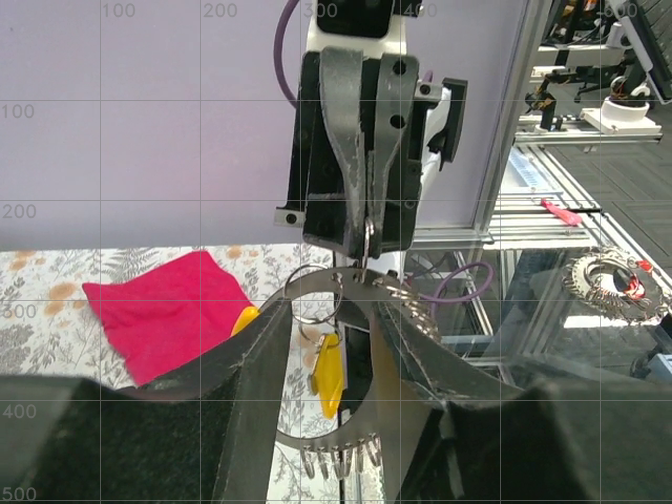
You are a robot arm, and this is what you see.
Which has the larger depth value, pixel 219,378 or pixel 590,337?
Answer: Pixel 590,337.
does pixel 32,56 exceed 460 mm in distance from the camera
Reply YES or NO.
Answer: YES.
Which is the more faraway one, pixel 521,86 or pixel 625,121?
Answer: Pixel 625,121.
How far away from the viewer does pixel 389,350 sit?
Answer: About 104 mm.
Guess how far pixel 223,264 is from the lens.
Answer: About 758 mm.
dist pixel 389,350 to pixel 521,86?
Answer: About 690 mm.
